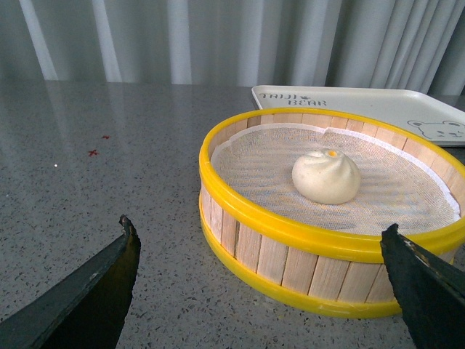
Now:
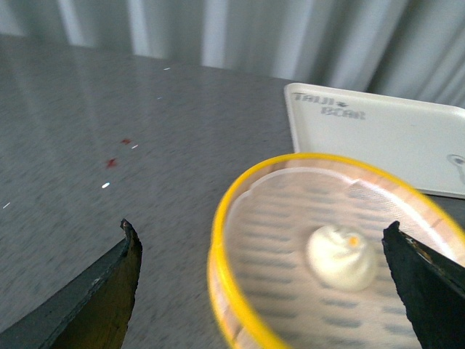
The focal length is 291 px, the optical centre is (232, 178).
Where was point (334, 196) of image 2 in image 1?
[311, 146]
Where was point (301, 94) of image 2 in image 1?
[268, 94]
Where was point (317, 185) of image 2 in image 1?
[293, 137]
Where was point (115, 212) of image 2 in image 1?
[100, 186]
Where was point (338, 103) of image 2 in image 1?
[301, 97]
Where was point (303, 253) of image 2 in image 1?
[290, 184]
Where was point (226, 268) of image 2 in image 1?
[215, 176]
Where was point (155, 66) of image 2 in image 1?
[128, 88]
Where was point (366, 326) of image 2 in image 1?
[361, 226]
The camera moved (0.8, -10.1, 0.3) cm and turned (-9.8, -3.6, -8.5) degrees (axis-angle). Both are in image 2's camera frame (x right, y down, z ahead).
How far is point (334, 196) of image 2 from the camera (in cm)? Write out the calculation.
In image 1: (311, 146)
Lens distortion: small
With the camera's turn undone = (311, 146) rotated by (9.8, 3.6, 8.5) degrees = (342, 107)
Disparity in y = 107 − 196 = -89 px
Pixels from centre = 107 − 178 = -71 px
Depth = (focal length × move down − pixels from centre × move ahead) / disparity = (291 × (-10.1) − (-71) × 0.3) / (-89) = (-2939.1 − (-21.3)) / (-89) = -2917.8 / (-89) = 32.8 cm
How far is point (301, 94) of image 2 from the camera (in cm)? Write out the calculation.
In image 1: (268, 94)
Lens distortion: small
With the camera's turn undone = (268, 94) rotated by (9.8, 3.6, 8.5) degrees = (307, 44)
Disparity in y = 44 − 94 = -50 px
Pixels from centre = 44 − 178 = -134 px
Depth = (focal length × move down − pixels from centre × move ahead) / disparity = (291 × (-10.1) − (-134) × 0.3) / (-50) = (-2939.1 − (-40.2)) / (-50) = -2898.9 / (-50) = 58.0 cm
